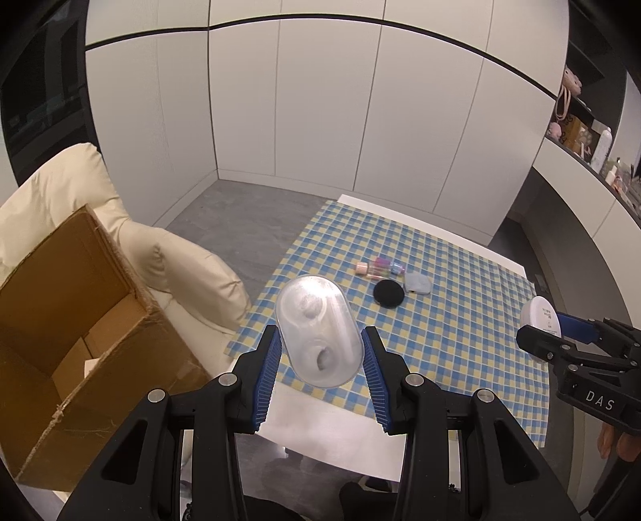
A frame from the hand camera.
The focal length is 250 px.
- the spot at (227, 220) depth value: 119.8cm
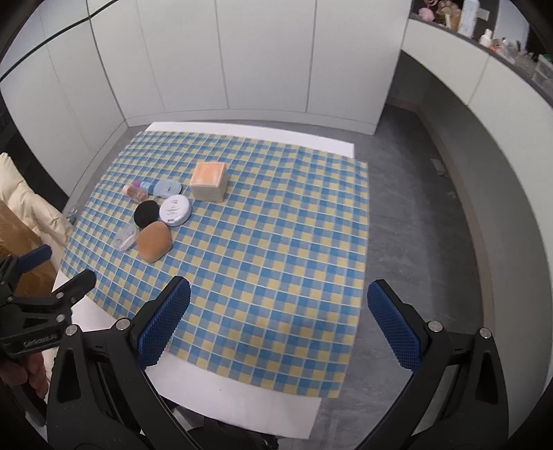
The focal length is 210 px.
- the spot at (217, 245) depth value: 33.0cm
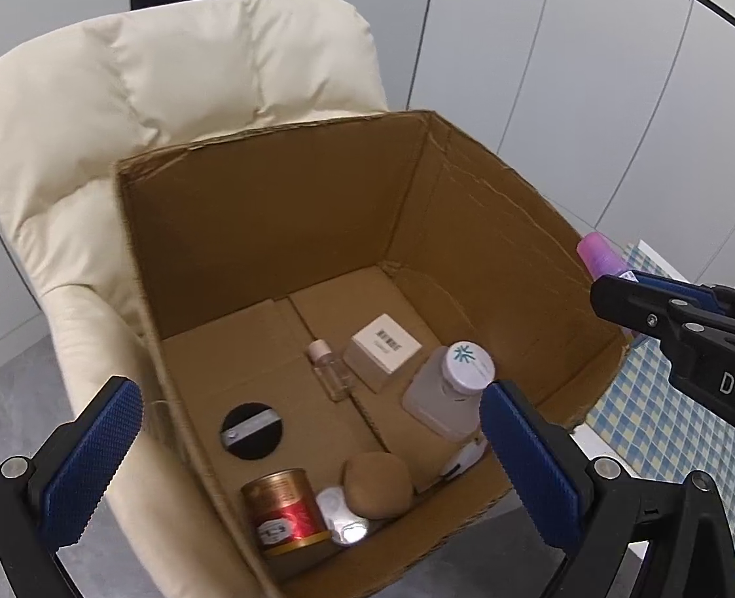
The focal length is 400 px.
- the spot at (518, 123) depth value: 128.8cm
